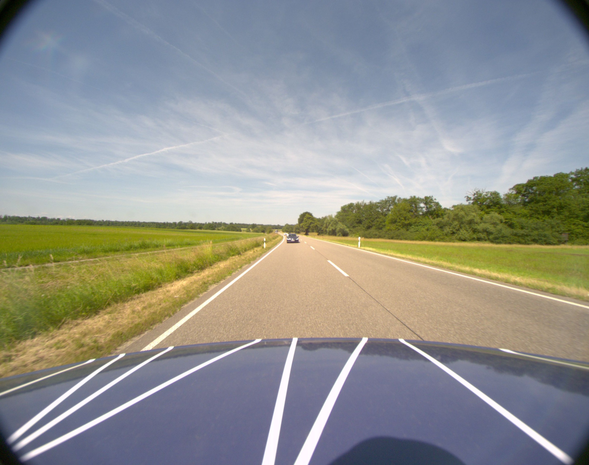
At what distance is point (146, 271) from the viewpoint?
6.87 metres

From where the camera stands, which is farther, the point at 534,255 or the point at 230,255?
the point at 534,255

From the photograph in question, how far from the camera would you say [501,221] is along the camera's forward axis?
6996 centimetres

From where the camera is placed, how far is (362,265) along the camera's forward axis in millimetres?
10261

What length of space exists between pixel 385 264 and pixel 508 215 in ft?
291

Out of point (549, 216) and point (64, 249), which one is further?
point (549, 216)

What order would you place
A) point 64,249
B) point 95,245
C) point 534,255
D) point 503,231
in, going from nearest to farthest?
point 64,249
point 95,245
point 534,255
point 503,231

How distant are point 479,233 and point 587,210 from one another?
94.3ft

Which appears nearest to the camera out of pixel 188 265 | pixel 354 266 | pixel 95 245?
pixel 188 265

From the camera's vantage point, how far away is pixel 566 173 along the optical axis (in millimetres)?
69212

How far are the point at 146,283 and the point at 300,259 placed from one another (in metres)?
8.14

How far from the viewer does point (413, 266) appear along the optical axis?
972cm

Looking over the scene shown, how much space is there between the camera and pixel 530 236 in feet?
199

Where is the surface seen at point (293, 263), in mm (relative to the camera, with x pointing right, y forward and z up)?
(-110, 11320, -1561)

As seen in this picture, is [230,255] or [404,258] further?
[230,255]

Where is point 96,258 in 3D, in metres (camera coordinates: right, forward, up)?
(-11.87, 12.29, -1.38)

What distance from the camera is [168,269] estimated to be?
7.55 m

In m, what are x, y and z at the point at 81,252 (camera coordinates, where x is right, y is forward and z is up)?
(-12.61, 12.15, -1.05)

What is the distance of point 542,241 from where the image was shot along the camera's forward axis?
2319 inches

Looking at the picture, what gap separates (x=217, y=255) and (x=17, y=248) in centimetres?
970

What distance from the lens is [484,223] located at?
6509 centimetres

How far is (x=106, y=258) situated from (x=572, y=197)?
108036 millimetres

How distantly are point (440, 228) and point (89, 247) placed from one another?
93.5m
